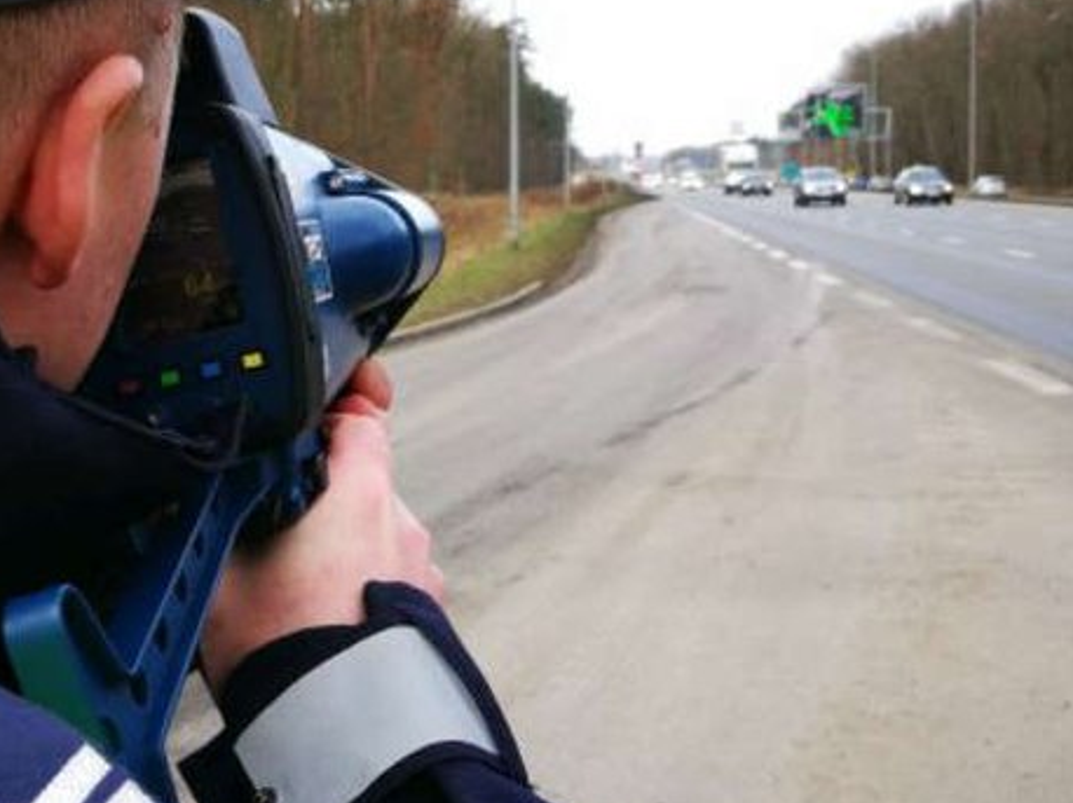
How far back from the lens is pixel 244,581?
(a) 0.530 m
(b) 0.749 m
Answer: b
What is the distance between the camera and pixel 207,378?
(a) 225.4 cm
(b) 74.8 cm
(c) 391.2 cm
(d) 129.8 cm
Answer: b
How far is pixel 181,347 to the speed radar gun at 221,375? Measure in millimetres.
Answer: 17 mm
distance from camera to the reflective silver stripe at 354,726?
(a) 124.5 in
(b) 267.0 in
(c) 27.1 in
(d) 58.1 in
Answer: c
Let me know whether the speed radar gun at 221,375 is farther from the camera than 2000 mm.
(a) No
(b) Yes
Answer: a
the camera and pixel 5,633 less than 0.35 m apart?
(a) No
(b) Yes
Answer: a
